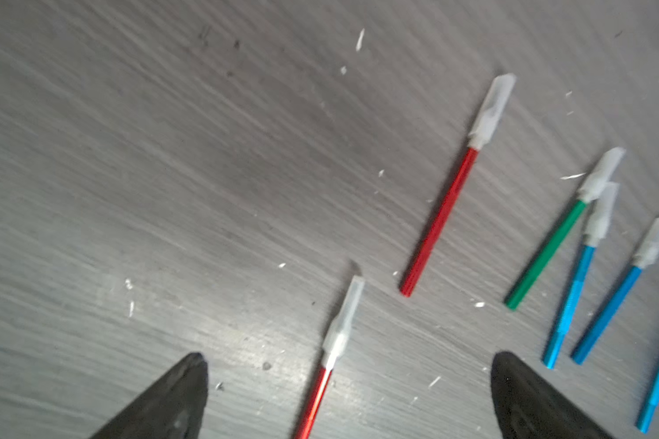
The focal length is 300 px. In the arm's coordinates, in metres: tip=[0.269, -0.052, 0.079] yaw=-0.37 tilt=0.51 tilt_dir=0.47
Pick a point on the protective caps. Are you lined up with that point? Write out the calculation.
Protective caps: at (492, 107)
Spot straight below the gripper: (299, 291)
Gap right in the picture ≈ 0.121 m
Gap up in the picture ≈ 0.096 m
Picture right, in the arm's axes = (cos(yaw), sin(yaw)) = (cos(-0.37), sin(-0.37)) = (0.932, -0.362)
Picture up, in the arm's axes = (-sin(yaw), cos(yaw)) = (0.362, 0.932)
Move = gap right × picture right + gap up × picture up = 0.121 × (0.932, -0.362) + 0.096 × (0.362, 0.932) = (0.148, 0.046) m
Target = tip + move = (0.269, -0.052) + (0.148, 0.046) = (0.417, -0.006) m
Distance to move = √(0.148² + 0.046²) = 0.155 m
Lined up (within 0.02 m)? 0.155 ≥ 0.02, so no
